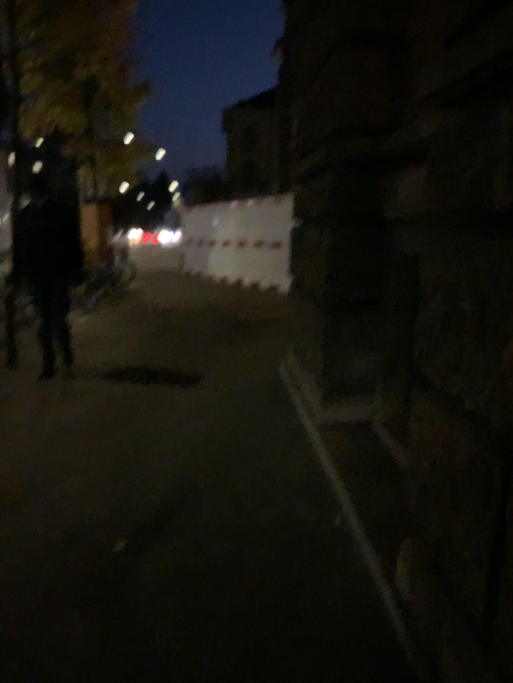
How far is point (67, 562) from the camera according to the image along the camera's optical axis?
2.36 metres

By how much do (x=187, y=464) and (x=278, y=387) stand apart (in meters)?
1.67

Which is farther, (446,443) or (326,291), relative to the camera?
(326,291)

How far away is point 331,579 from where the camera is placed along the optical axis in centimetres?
223

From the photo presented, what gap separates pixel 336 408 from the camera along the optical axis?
152 inches

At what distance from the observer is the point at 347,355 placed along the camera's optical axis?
12.1ft

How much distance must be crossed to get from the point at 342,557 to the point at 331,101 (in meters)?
2.58

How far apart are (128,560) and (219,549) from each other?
0.38m

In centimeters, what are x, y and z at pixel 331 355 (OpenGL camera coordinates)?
(49, -14, -371)

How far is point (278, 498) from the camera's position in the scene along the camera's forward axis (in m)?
2.91

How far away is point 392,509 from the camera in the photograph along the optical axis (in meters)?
2.61

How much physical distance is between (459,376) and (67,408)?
360 centimetres

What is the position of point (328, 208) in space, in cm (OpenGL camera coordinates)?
(45, 78, -356)

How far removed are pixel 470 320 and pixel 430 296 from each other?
35 centimetres

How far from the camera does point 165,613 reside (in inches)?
80.2

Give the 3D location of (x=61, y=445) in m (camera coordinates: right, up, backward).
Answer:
(-1.25, -0.72, -3.68)

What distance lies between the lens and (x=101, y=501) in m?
2.90

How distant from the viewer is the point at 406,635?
188 cm

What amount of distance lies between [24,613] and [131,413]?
2283 millimetres
